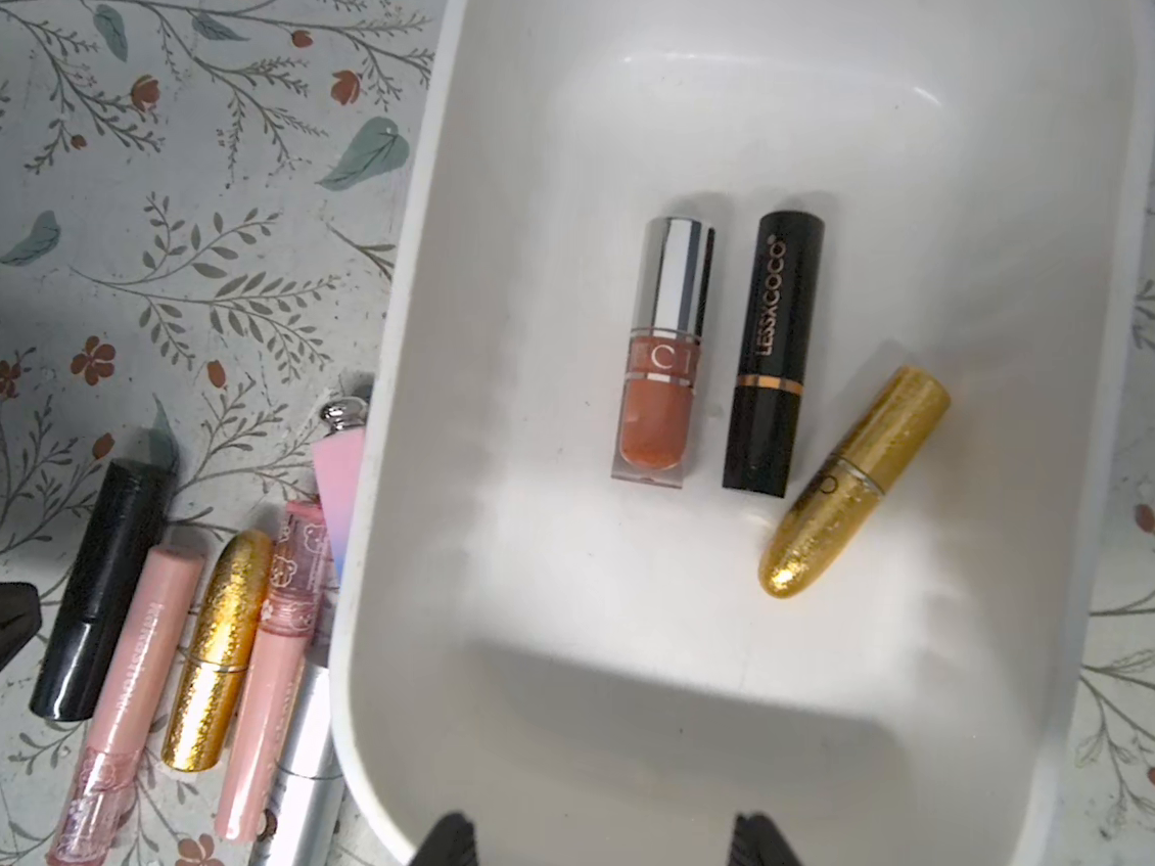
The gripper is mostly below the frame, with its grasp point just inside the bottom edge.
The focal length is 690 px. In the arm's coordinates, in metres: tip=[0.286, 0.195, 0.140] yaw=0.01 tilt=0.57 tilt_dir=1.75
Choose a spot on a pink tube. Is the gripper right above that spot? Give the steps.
Pink tube: pixel (291, 602)
Going straight down, the gripper lands at: (659, 675)
Gap right in the picture ≈ -0.121 m
Gap up in the picture ≈ 0.019 m
Picture right, in the arm's axes = (cos(yaw), sin(yaw)) = (cos(0.01), sin(0.01)) = (1.000, 0.010)
Picture up, in the arm's axes = (-sin(yaw), cos(yaw)) = (-0.010, 1.000)
Move = gap right · picture right + gap up · picture up = -0.121 · (1.000, 0.010) + 0.019 · (-0.010, 1.000) = (-0.121, 0.018) m
Target = tip + move = (0.286, 0.195) + (-0.121, 0.018) = (0.165, 0.213) m
Distance to move = √((-0.121)² + 0.018²) = 0.122 m
Lined up (within 0.02 m)? 0.122 ≥ 0.02, so no
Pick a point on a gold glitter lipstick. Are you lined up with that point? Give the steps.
Gold glitter lipstick: pixel (230, 611)
Going straight down, the gripper lands at: (659, 675)
Gap right in the picture ≈ -0.142 m
Gap up in the picture ≈ 0.016 m
Picture right, in the arm's axes = (cos(yaw), sin(yaw)) = (cos(0.01), sin(0.01)) = (1.000, 0.010)
Picture up, in the arm's axes = (-sin(yaw), cos(yaw)) = (-0.010, 1.000)
Move = gap right · picture right + gap up · picture up = -0.142 · (1.000, 0.010) + 0.016 · (-0.010, 1.000) = (-0.142, 0.015) m
Target = tip + move = (0.286, 0.195) + (-0.142, 0.015) = (0.144, 0.210) m
Distance to move = √((-0.142)² + 0.015²) = 0.143 m
Lined up (within 0.02 m)? 0.143 ≥ 0.02, so no
